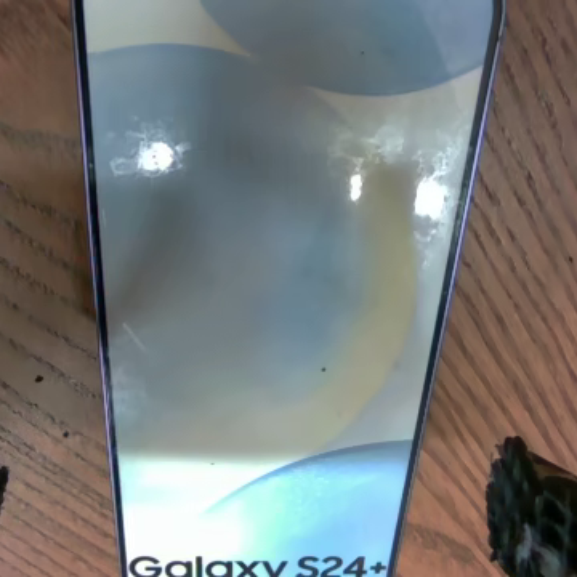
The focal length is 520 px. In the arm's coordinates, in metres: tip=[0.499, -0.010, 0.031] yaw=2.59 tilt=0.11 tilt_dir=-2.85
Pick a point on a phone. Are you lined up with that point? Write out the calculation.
Phone: pixel (284, 114)
Going straight down, the gripper lands at: (239, 391)
Gap right in the image ≈ 0.008 m
Gap up in the image ≈ 0.061 m
Image right, in the arm's axes = (cos(yaw), sin(yaw)) = (cos(2.59), sin(2.59)) = (-0.852, 0.524)
Image up, in the arm's axes = (-sin(yaw), cos(yaw)) = (-0.524, -0.852)
Move = gap right × image right + gap up × image up = 0.008 × (-0.852, 0.524) + 0.061 × (-0.524, -0.852) = (-0.039, -0.048) m
New position = tip + move = (0.499, -0.010) + (-0.039, -0.048) = (0.460, -0.058) m
Distance to move = √((-0.039)² + (-0.048)²) = 0.062 m
Lined up (within 0.02 m)? 0.062 ≥ 0.02, so no
